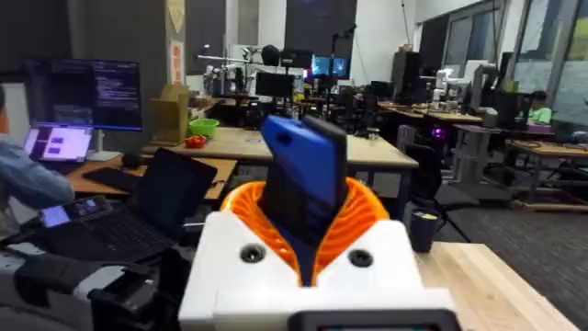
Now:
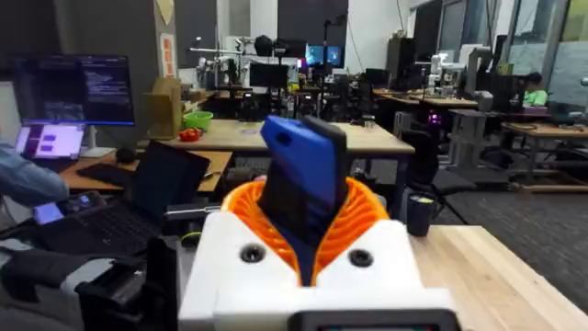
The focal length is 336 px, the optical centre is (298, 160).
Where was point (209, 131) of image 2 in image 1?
[215, 139]
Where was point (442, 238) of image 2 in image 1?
[445, 255]
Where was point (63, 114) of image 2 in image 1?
[72, 117]
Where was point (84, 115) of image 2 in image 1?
[92, 119]
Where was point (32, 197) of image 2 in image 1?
[39, 199]
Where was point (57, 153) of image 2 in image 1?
[64, 155]
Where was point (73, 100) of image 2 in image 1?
[82, 104]
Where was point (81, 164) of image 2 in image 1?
[87, 167]
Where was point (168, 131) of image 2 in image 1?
[174, 138]
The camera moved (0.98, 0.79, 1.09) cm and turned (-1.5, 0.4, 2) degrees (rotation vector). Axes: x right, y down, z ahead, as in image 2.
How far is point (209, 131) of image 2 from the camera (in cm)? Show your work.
In image 1: (215, 139)
Lens distortion: small
Without the rotation = (215, 139) rotated by (1.5, -0.4, -2) degrees = (212, 133)
Disparity in x = 212 - 209 = 3 px, too small to triangulate
Depth by eye ≈ 236.9 cm
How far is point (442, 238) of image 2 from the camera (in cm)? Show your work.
In image 1: (445, 255)
Lens distortion: small
Without the rotation = (445, 255) rotated by (1.5, -0.4, -2) degrees = (444, 240)
Disparity in x = 444 - 442 = 2 px, too small to triangulate
Depth by eye ≈ 86.8 cm
